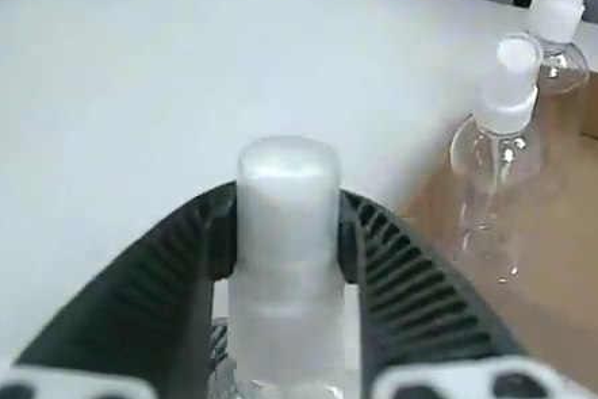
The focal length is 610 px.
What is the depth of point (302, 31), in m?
0.506
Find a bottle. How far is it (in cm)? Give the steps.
Location: (495, 153)
Edge pixels: (451, 160), (541, 158)
Span in pixels = √((541 - 451)² + (160 - 158)²) = 90 px
Actual span ≈ 3.7 cm
Distance = focal length × actual span / span in pixels = 610 × 3.7 / 90 = 25.1 cm
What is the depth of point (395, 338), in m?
0.087
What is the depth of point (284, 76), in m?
0.466
